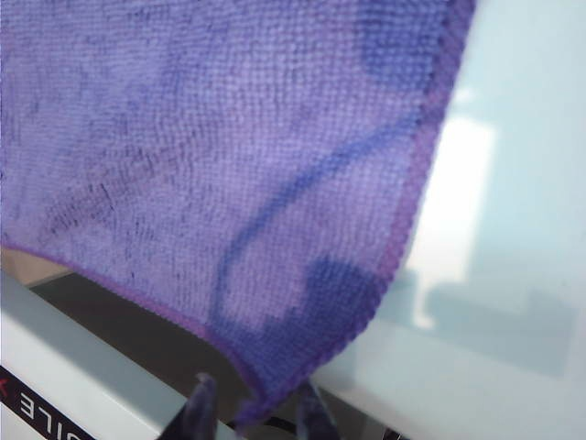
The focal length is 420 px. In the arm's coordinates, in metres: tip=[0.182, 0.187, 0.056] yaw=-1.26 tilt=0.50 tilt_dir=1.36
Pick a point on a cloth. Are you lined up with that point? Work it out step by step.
Cloth: pixel (221, 159)
Where the gripper would land: (301, 332)
Gap right in the image: about -0.025 m
Gap up in the image: about 0.045 m
Image right, in the arm's axes = (cos(yaw), sin(yaw)) = (cos(-1.26), sin(-1.26)) = (0.306, -0.952)
Image up, in the arm's axes = (-sin(yaw), cos(yaw)) = (0.952, 0.306)
Move = gap right * image right + gap up * image up = -0.025 * (0.306, -0.952) + 0.045 * (0.952, 0.306) = (0.035, 0.038) m
Target = tip + move = (0.182, 0.187) + (0.035, 0.038) = (0.217, 0.225) m
Distance to move = sqrt(0.035^2 + 0.038^2) = 0.052 m
Lined up (within 0.02 m)? 0.052 >= 0.02, so no
